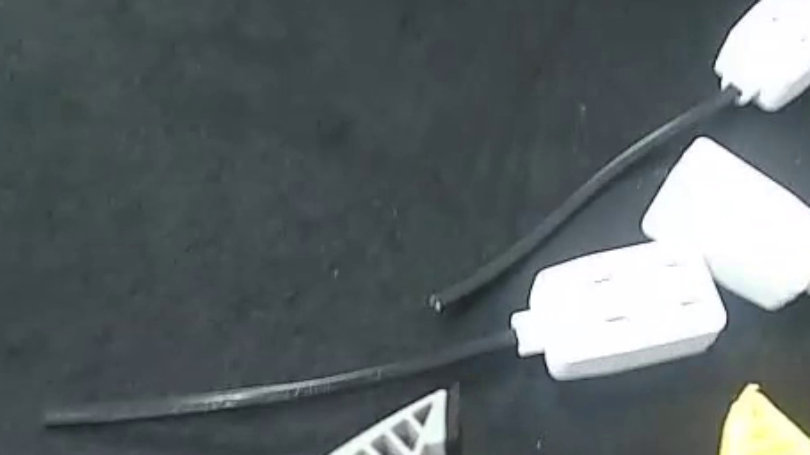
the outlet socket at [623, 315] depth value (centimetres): 21.1
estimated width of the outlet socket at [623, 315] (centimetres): 3.4
